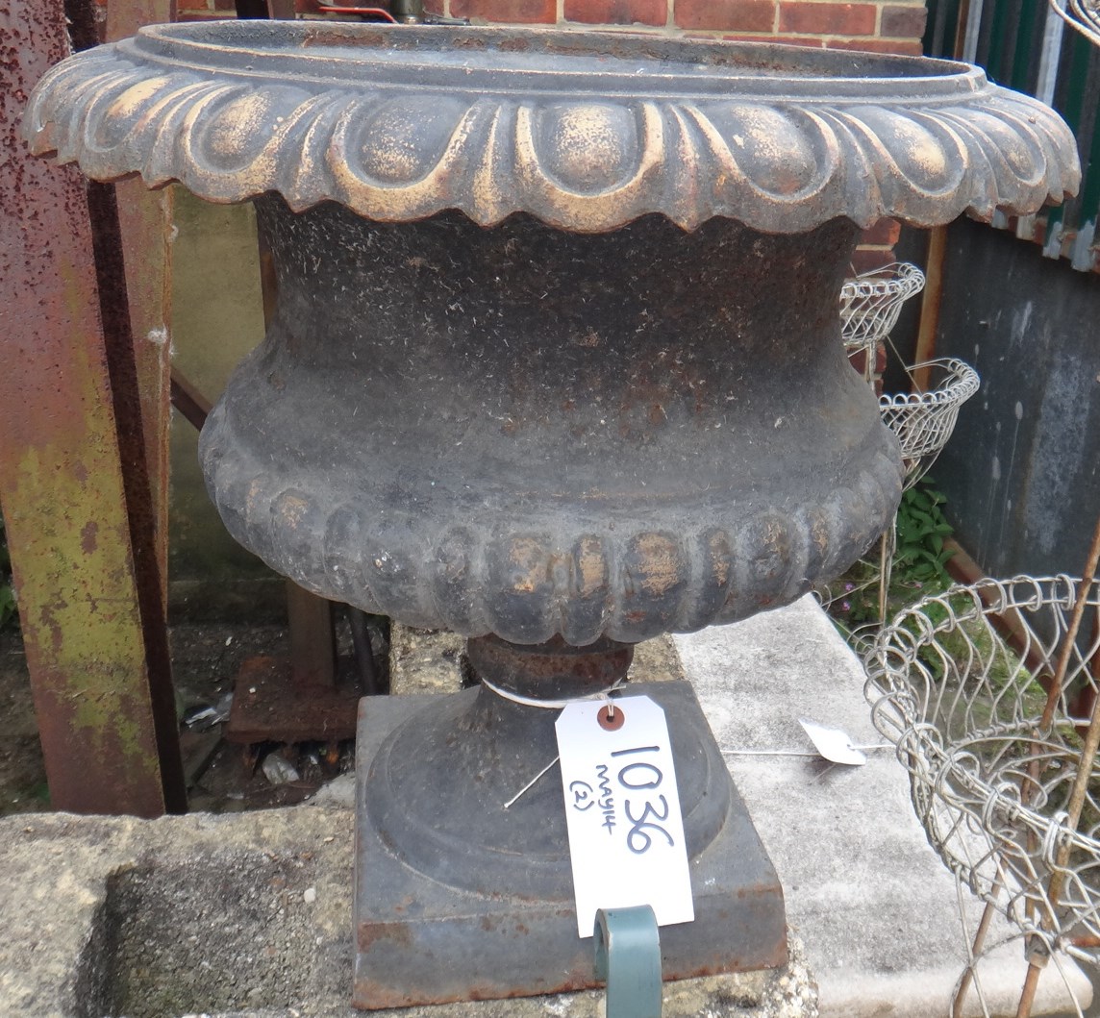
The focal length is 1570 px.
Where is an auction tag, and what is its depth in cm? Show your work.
Location: (623, 810)
Edge pixels: (605, 703), (658, 925)
Size in the image = sqrt((658 - 605)**2 + (925 - 703)**2) = 228 px
Real size ~ 13.5 cm
Distance = focal length * real size / size in the image = 1570 * 13.5 / 228 = 93.0 cm
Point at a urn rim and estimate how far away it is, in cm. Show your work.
Location: (555, 129)
Edge pixels: (31, 106), (1070, 152)
Size in the image = sqrt((1070 - 31)**2 + (152 - 106)**2) = 1040 px
Real size ~ 49.2 cm
Distance = focal length * real size / size in the image = 1570 * 49.2 / 1040 = 74.3 cm
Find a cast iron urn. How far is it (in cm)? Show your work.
Location: (549, 399)
Edge pixels: (541, 992), (549, 30)
Size in the image = sqrt((549 - 541)**2 + (992 - 30)**2) = 962 px
Real size ~ 50.8 cm
Distance = focal length * real size / size in the image = 1570 * 50.8 / 962 = 82.9 cm
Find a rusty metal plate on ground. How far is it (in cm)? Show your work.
Location: (288, 707)
Edge pixels: (234, 699), (356, 716)
Size in the image = sqrt((356 - 234)**2 + (716 - 699)**2) = 123 px
Real size ~ 11.9 cm
Distance = focal length * real size / size in the image = 1570 * 11.9 / 123 = 151.9 cm
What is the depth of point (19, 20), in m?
1.016
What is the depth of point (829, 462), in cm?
86.9
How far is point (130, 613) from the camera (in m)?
1.134
